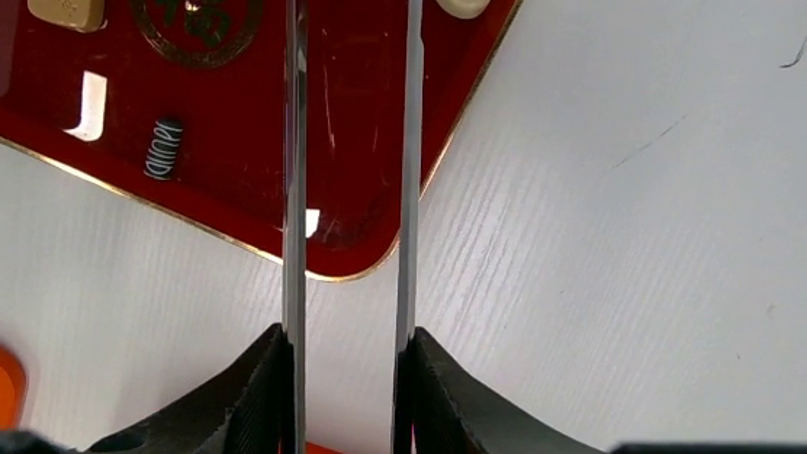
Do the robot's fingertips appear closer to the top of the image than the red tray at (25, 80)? no
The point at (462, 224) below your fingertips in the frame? no
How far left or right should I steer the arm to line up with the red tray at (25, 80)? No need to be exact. 6 inches to the left
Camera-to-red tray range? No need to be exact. 10 inches
